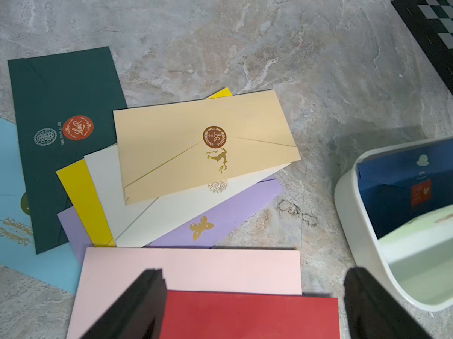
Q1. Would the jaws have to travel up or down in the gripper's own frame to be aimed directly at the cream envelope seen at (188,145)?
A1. down

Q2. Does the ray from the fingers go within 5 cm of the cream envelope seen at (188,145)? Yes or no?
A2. no

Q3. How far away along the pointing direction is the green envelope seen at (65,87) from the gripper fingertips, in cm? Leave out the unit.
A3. 23.5

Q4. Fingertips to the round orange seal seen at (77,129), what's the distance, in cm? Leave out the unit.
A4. 28.6

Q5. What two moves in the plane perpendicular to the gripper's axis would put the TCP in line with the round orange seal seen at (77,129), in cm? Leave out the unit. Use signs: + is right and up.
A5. [-20.3, -3.8]

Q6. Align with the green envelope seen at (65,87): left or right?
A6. left

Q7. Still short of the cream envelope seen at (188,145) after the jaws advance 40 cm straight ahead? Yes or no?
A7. no

